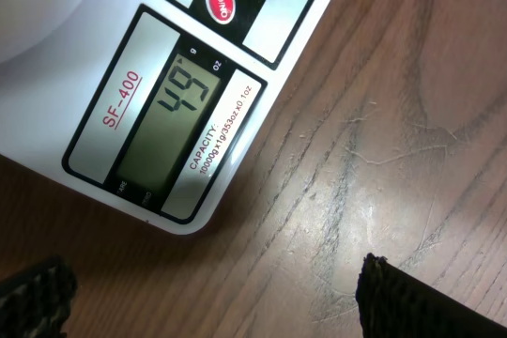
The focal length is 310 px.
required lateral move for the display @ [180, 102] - Left.
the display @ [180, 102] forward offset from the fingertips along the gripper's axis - 50 mm.
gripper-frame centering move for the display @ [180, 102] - Left by 14 mm and up by 43 mm.
